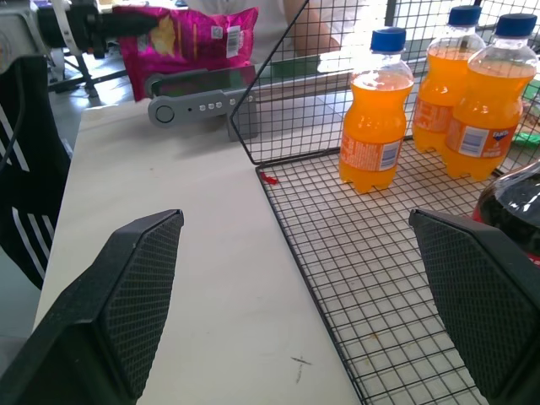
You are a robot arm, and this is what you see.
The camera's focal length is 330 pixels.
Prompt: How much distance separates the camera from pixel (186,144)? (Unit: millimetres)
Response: 479 millimetres

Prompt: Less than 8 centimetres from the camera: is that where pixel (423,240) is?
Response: no

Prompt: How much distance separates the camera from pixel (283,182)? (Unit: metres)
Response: 0.393 metres

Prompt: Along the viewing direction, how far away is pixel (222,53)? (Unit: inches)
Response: 20.4 inches

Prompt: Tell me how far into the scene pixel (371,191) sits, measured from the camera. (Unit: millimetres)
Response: 371 millimetres

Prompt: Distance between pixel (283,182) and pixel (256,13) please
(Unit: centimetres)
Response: 30.5 centimetres

